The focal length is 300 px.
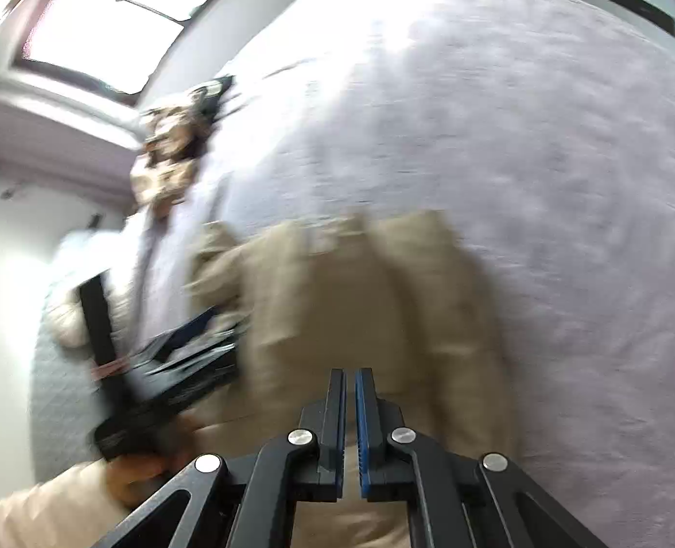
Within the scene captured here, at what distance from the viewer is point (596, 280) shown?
0.427 feet

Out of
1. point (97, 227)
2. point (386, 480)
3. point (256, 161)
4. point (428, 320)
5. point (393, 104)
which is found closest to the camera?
point (386, 480)

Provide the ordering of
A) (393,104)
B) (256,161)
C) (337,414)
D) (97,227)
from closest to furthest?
(337,414), (393,104), (256,161), (97,227)

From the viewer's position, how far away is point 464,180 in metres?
0.229

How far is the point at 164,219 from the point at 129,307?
32.8 centimetres

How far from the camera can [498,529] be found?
0.038 meters

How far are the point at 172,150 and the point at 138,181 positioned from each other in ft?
0.842

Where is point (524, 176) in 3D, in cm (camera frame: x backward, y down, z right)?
(-18.7, -7.7, 13.9)

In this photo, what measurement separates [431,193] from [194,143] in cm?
87.9

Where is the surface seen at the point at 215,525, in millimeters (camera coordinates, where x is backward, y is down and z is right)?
(-46, 56, -29)

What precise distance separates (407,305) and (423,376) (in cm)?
4.3

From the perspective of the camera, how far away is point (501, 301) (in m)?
0.172

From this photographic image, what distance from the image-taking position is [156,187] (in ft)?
2.841

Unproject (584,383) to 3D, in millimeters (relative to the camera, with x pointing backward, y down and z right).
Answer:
(-119, 59, 141)

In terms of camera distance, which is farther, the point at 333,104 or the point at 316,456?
the point at 333,104

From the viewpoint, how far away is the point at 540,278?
0.514ft

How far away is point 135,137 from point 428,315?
2.231 meters

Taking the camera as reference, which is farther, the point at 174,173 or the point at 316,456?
the point at 174,173

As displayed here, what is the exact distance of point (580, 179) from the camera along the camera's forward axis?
0.497 feet

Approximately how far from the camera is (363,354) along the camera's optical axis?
15.5 centimetres

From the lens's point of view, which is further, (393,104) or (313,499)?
(393,104)

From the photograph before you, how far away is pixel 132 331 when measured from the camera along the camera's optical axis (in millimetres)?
791

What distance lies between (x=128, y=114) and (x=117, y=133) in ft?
0.512
